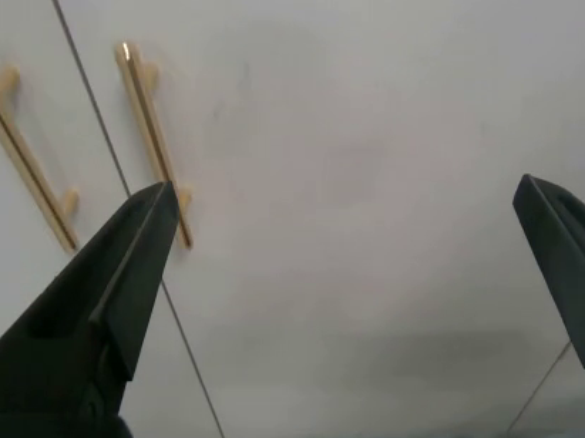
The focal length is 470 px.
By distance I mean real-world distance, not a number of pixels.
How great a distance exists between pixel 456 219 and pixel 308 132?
0.138 metres

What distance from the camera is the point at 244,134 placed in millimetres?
280

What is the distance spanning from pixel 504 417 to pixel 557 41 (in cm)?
58.4

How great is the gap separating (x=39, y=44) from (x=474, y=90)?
235 mm

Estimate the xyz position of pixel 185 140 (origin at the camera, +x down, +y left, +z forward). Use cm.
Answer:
(-4.8, 6.4, 28.3)

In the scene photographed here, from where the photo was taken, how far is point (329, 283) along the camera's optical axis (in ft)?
1.298

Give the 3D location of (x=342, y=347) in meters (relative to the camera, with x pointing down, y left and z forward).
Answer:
(0.133, -0.053, 0.478)

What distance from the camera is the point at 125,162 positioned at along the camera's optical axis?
296 millimetres

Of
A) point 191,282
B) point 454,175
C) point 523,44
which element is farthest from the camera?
point 191,282

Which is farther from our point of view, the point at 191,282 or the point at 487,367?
the point at 487,367

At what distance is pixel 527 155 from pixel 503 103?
0.050 metres

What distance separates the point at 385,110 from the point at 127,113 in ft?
0.489

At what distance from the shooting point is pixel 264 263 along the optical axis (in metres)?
0.373

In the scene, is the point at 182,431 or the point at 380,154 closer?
the point at 380,154

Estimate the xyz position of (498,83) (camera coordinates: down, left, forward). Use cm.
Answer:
(-7.8, -11.8, 25.6)

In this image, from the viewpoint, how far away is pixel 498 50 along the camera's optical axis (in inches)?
9.50

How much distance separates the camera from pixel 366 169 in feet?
0.991

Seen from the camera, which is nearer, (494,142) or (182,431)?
(494,142)

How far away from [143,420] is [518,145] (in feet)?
1.832

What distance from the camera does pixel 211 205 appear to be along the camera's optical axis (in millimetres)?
324

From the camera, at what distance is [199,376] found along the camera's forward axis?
0.522m

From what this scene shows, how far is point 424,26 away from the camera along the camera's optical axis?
232mm

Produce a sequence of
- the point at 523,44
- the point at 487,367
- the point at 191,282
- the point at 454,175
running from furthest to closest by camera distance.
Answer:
1. the point at 487,367
2. the point at 191,282
3. the point at 454,175
4. the point at 523,44
